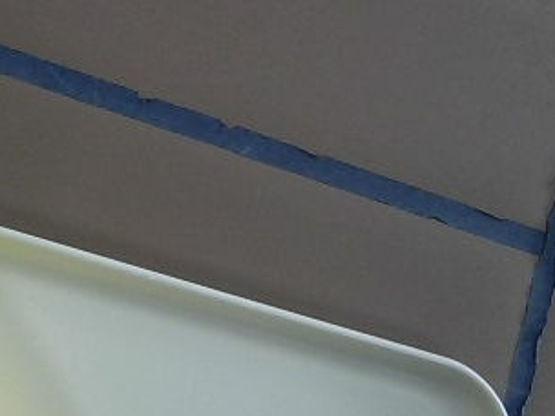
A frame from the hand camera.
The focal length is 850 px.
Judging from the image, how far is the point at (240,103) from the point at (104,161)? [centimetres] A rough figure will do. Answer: From the point at (240,103) to the point at (104,161) it is 5 centimetres.
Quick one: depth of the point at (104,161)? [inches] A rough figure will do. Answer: Along the camera's viewing axis, the point at (104,161) is 12 inches out.
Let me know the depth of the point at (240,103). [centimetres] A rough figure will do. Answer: In this image, the depth of the point at (240,103) is roughly 31 centimetres.
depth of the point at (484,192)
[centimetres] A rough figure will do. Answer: In camera coordinates, the point at (484,192) has a depth of 33 centimetres.
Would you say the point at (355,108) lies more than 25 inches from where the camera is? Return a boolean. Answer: False
